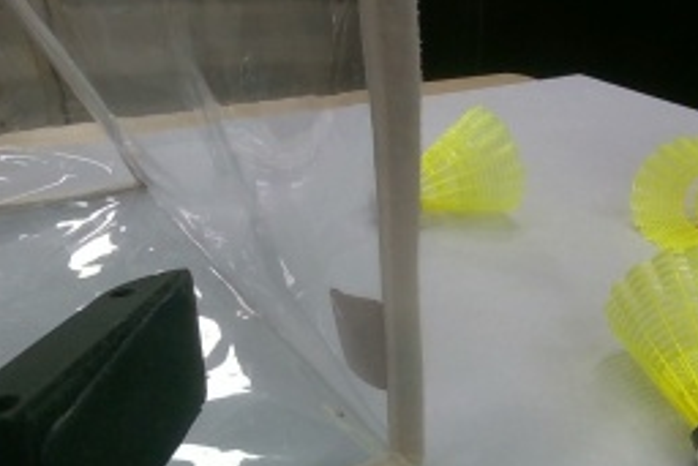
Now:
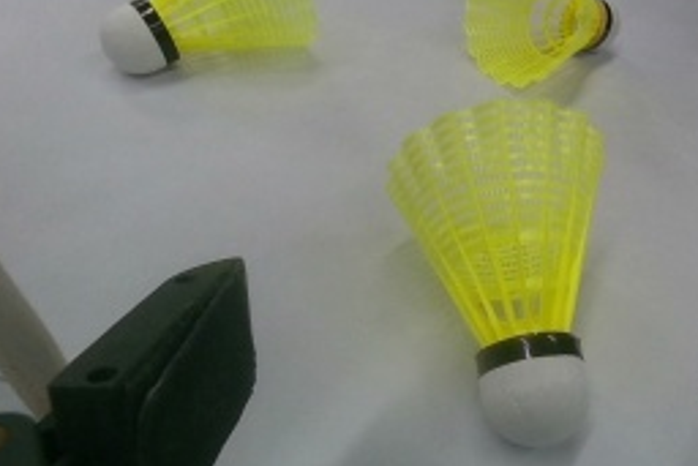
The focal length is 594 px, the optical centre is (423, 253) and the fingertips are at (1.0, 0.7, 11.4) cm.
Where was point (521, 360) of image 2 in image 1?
out of view
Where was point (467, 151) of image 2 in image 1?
[682, 277]
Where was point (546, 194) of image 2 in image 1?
out of view
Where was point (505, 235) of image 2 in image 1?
out of view
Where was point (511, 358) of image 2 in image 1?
out of view
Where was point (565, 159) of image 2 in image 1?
out of view
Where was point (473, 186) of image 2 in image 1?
[687, 302]
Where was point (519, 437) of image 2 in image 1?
out of view
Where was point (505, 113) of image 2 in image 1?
out of view
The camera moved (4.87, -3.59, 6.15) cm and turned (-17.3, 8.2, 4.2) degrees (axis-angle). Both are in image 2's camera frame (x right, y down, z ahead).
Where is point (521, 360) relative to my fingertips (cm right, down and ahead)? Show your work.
Same point in image 1: out of view, so can't triangulate
Depth ≈ 14.3 cm
Right of the camera = (x - centre x) * depth / focal length = (521 - 423) * 14.3 / 594 = 2.4 cm
Down from the camera = (y - centre y) * depth / focal length = (360 - 253) * 14.3 / 594 = 2.6 cm
From the fingertips = (right, down, depth) - fingertips = (2.4, 2.6, 14.3) - (1.0, 0.7, 11.4) = (1.4, 1.9, 2.9) cm
Between the fingers? no
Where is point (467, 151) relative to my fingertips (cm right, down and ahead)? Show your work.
Same point in image 1: (682, 277)
Lens distortion: small
Corrected for the turn = (682, 277) rotated by (17.3, -8.2, -4.2) degrees = (588, 81)
Parallax in x = 588 - 467 = 121 px
Pixels from centre = 588 - 423 = 165 px
Depth = (focal length * move right - pixels from centre * move ahead) / parallax = (594 * 4.87 - 165 * 6.15) / 121 = (2892.78 - 1014.75) / 121 = 1878.03 / 121 = 15.5 cm
Right of the camera = (x - centre x) * depth / focal length = (467 - 423) * 15.5 / 594 = 1.1 cm
Down from the camera = (y - centre y) * depth / focal length = (151 - 253) * 15.5 / 594 = -2.7 cm
From the fingertips = (right, down, depth) - fingertips = (1.1, -2.7, 15.5) - (1.0, 0.7, 11.4) = (0.1, -3.4, 4.1) cm
Between the fingers? no
